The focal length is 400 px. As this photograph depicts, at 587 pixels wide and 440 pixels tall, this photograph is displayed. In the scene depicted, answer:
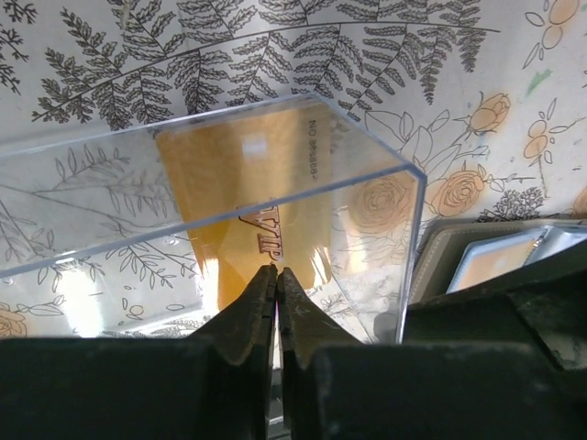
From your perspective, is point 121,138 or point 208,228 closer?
point 121,138

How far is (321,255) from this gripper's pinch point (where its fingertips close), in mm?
40

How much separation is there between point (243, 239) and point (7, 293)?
3.65 inches

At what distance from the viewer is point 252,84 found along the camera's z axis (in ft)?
0.436

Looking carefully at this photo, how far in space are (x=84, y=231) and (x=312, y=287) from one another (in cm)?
10.4

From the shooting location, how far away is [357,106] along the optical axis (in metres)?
0.150

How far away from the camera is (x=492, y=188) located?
200 millimetres

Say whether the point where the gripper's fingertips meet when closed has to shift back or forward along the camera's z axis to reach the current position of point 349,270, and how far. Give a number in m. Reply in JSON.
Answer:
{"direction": "forward", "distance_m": 0.051}

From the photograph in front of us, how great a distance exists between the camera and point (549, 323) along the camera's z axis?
0.361 feet

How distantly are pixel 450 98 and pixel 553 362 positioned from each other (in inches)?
4.03

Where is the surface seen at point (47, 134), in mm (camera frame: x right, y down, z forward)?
(-78, -27, 121)

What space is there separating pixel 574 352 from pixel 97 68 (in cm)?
15.9

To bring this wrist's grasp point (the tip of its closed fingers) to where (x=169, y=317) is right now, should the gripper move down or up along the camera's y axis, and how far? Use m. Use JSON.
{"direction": "down", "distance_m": 0.025}

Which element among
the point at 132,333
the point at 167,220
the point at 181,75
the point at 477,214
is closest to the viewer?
the point at 181,75

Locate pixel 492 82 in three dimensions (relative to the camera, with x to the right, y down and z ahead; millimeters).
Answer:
(81, -56, 163)

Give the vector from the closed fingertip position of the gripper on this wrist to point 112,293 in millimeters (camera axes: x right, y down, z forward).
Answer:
(-69, 11, 13)

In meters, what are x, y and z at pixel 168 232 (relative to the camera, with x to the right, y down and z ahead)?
(-0.047, 0.005, 0.147)

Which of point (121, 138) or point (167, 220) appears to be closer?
point (121, 138)

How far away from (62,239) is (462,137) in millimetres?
168

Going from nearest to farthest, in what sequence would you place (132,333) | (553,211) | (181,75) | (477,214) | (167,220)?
(181,75), (167,220), (132,333), (477,214), (553,211)

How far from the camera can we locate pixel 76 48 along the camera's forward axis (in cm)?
11.1

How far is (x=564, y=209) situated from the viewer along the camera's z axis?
0.755 ft

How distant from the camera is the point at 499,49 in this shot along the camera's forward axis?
156mm

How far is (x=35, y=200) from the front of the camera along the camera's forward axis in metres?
0.130

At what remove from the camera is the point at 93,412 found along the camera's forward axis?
30 millimetres

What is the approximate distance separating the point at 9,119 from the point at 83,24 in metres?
0.037

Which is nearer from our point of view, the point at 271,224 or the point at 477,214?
the point at 271,224
